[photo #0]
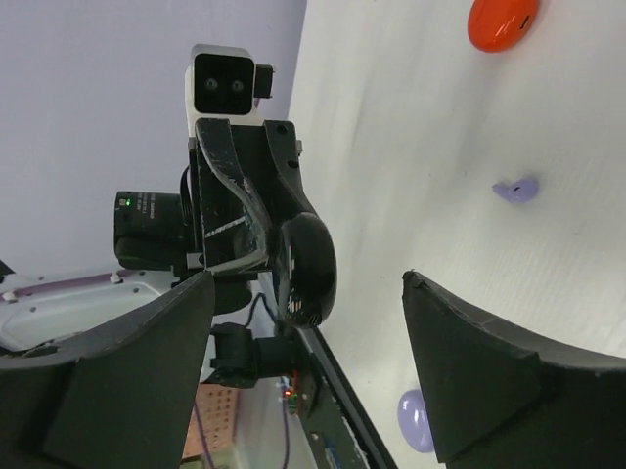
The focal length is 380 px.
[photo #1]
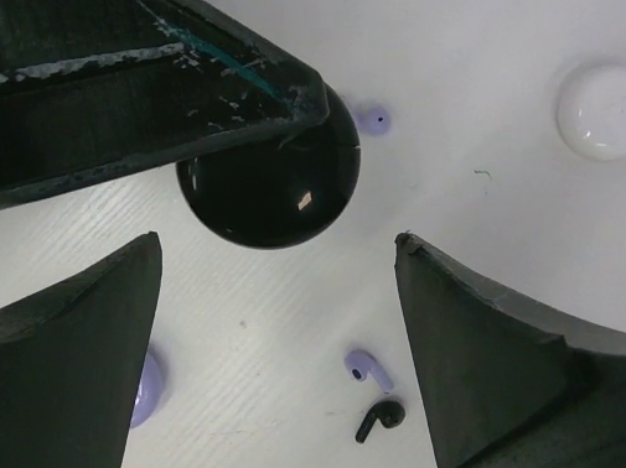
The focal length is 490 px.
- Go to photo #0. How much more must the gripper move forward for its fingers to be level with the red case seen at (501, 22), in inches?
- around 7.3 in
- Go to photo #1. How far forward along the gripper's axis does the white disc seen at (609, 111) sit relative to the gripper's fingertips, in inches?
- around 4.1 in
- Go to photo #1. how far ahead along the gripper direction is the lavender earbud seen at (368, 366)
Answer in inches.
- around 0.4 in
